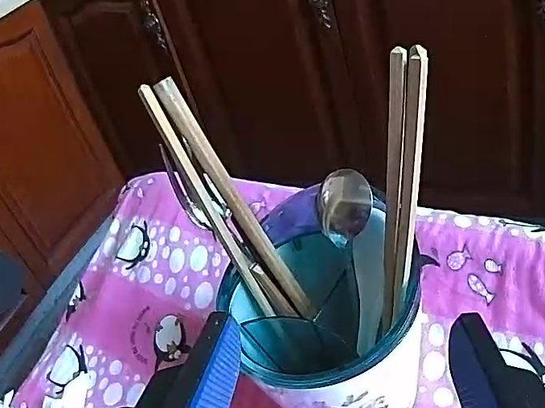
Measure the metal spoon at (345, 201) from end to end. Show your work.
Actual size ≈ 4.7 cm
Edges: (345, 169), (345, 246)
Apparent size = 246 - 169 = 77 px
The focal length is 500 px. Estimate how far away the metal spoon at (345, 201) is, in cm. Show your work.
Depth = focal length · actual size / apparent size = 500 · 4.7 / 77 = 30.5 cm
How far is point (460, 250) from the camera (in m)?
0.367
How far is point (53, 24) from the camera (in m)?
1.100
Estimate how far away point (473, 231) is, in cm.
36.9
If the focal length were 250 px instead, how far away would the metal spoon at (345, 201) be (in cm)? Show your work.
Depth = focal length · actual size / apparent size = 250 · 4.7 / 77 = 15.3 cm
